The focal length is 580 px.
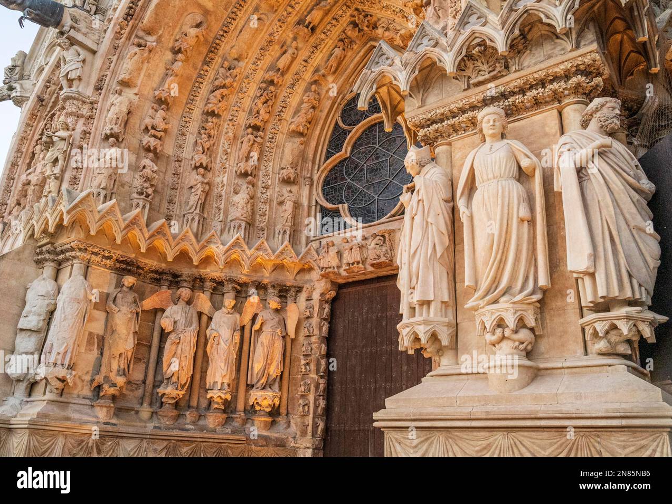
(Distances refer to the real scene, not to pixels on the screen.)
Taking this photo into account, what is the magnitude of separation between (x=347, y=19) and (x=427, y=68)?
4797 mm

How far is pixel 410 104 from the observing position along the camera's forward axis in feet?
19.7

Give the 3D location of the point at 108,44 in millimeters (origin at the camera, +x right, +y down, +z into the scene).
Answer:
(-3824, -3495, 9727)

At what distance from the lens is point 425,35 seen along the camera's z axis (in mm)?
5719

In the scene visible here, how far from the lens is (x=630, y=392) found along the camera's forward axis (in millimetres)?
3905

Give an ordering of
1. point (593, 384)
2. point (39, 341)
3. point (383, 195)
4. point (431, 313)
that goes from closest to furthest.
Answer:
point (593, 384)
point (431, 313)
point (39, 341)
point (383, 195)

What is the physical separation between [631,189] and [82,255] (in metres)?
7.08

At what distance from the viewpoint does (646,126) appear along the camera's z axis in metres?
5.68

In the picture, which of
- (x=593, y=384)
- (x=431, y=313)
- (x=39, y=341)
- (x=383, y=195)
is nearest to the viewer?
(x=593, y=384)

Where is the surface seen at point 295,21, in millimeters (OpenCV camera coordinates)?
(-710, -4016, 10114)

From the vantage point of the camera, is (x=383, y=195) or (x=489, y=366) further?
(x=383, y=195)

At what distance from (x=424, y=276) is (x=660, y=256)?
1920 millimetres

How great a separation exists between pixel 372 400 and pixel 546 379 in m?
4.35

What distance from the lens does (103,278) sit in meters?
8.57

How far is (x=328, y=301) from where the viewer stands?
9.25 metres

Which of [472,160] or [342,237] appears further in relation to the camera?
[342,237]

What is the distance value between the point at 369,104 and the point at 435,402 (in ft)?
22.9

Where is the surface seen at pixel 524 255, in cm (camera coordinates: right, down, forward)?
(151, 3, 464)

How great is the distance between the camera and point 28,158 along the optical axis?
12.1 meters

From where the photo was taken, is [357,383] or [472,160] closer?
[472,160]

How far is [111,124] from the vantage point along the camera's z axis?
918cm

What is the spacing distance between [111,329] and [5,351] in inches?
55.0
